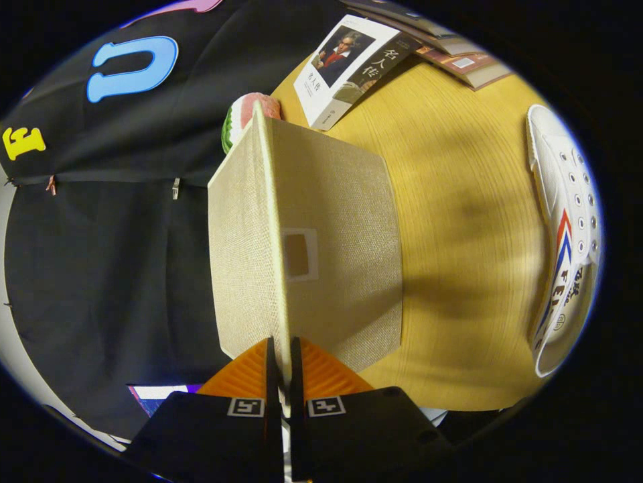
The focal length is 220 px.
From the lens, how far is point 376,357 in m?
0.210

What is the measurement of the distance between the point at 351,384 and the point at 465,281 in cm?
18.2

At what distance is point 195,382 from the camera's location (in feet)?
2.371

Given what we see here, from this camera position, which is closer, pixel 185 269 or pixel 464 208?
pixel 464 208

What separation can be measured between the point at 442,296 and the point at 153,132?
1040 mm

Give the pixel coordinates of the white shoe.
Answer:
[562, 242]

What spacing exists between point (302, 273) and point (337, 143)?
153mm

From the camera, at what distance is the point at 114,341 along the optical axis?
1.793ft

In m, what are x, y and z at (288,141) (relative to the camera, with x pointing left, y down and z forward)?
(0.024, -0.094, 0.162)

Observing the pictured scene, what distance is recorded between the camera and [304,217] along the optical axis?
16.2 centimetres

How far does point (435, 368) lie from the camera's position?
20.5 centimetres

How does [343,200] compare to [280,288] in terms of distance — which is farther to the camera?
[343,200]

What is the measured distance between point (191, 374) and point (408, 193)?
3.827ft

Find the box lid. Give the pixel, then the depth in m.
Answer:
(307,247), 0.160 m

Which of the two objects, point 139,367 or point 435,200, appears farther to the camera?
point 139,367

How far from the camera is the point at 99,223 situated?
614 mm

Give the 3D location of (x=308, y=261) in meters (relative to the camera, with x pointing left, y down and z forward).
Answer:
(0.009, 0.017, 0.160)

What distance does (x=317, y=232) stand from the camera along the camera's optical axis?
169 mm

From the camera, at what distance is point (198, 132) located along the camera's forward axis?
26.80 inches
